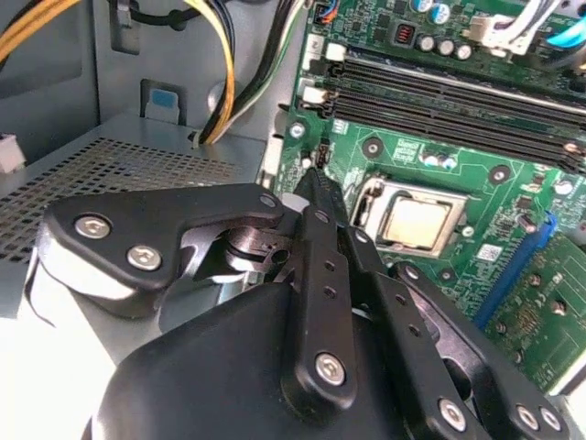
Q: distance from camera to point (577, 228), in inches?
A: 7.7 inches.
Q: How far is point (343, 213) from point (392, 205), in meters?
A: 0.084 meters.
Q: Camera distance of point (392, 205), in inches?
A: 8.4 inches.
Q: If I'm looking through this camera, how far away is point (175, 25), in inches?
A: 7.2 inches.
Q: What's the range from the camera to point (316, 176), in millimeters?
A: 155 millimeters.
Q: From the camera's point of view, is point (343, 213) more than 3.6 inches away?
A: Yes.
